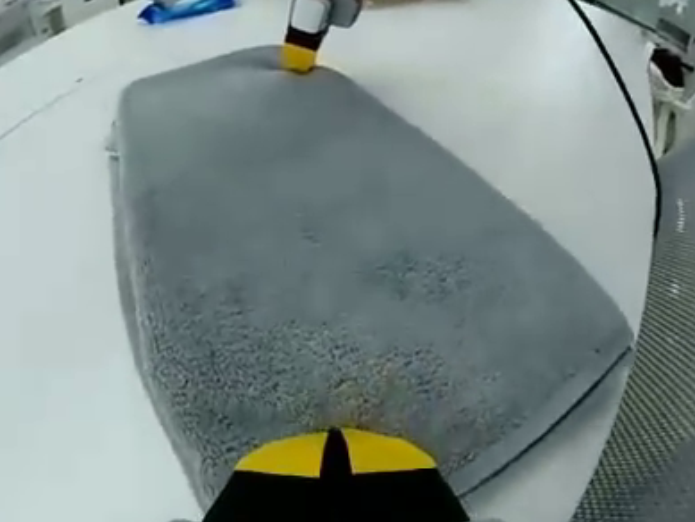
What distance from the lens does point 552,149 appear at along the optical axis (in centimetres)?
24.6

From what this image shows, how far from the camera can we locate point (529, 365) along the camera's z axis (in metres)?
0.118

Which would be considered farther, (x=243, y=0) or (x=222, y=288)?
(x=243, y=0)

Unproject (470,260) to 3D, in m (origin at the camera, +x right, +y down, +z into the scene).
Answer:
(0.050, 0.000, 0.149)

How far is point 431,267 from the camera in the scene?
147 millimetres

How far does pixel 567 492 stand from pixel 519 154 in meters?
0.211

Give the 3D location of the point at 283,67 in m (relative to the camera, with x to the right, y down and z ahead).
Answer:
(-0.052, -0.155, 0.272)

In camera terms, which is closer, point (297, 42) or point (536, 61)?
point (297, 42)

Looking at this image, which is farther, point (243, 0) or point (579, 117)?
point (243, 0)

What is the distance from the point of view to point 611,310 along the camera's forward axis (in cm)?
13.2

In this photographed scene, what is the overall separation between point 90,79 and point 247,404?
46.1 centimetres

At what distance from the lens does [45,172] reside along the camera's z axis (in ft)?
0.742

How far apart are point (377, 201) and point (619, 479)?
0.542 ft

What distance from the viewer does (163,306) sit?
133 millimetres

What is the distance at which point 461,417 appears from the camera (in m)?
0.109

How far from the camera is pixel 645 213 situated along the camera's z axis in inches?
8.15

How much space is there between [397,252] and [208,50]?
369 mm

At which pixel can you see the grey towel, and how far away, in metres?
(347, 270), 0.146 metres
